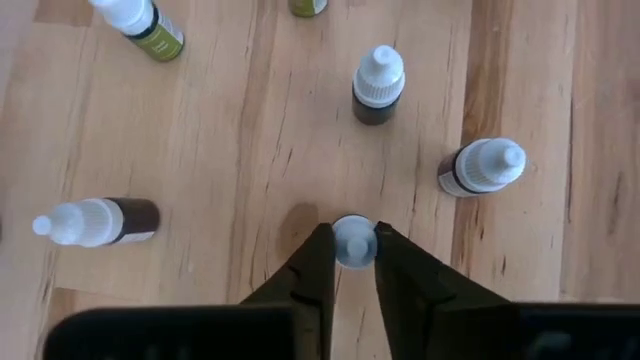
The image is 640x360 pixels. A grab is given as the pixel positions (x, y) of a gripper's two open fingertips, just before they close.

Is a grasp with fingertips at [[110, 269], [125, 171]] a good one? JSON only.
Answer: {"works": true}

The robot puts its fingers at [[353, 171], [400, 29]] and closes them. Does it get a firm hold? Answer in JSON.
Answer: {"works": true}

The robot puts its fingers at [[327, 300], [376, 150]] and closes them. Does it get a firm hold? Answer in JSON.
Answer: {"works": false, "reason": "misses"}

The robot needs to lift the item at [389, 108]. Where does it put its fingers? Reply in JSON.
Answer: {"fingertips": [[357, 163], [392, 35]]}

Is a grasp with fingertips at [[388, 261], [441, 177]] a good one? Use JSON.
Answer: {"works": false, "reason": "finger_hits_object"}

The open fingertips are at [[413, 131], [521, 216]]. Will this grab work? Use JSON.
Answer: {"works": true}

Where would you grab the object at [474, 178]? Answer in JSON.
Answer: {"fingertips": [[448, 123], [484, 223]]}

